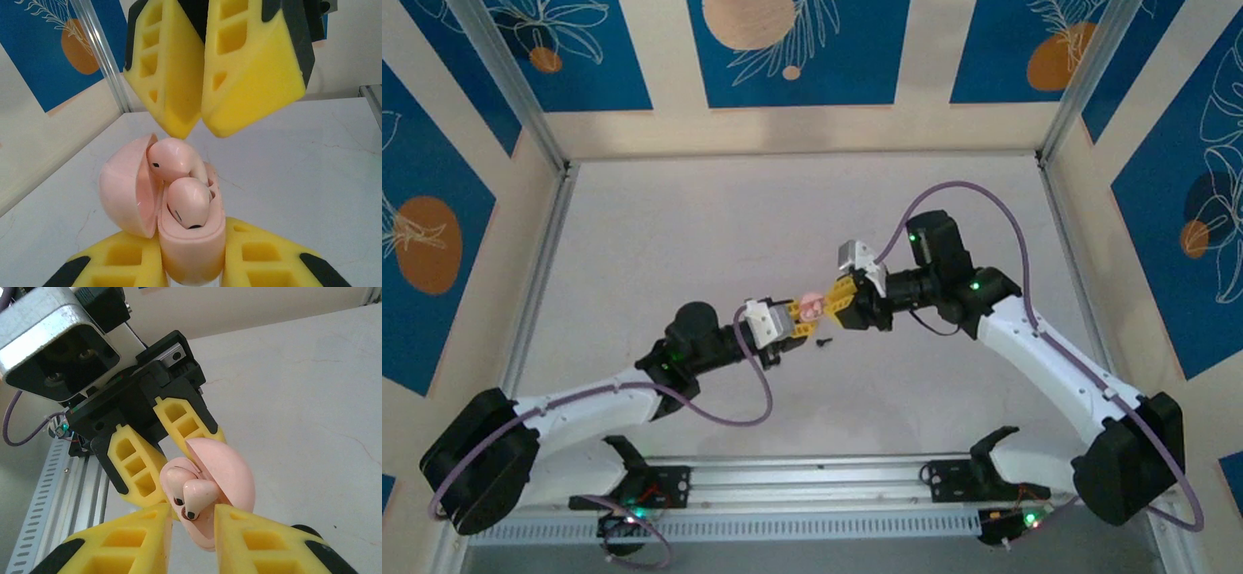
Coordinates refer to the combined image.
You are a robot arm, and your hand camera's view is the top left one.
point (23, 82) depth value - 56.9cm
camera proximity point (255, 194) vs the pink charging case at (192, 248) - the pink charging case at (192, 248)
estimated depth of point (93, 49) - 75.7cm
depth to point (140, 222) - 6.2cm
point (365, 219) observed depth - 29.1cm
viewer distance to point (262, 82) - 7.4cm
